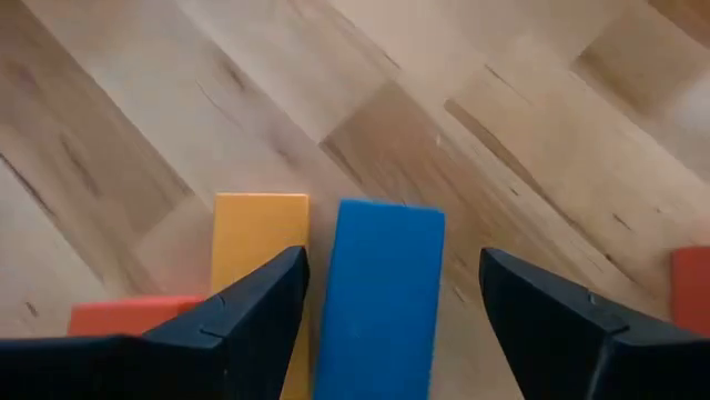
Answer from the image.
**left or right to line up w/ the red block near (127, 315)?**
left

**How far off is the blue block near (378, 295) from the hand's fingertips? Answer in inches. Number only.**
0.7

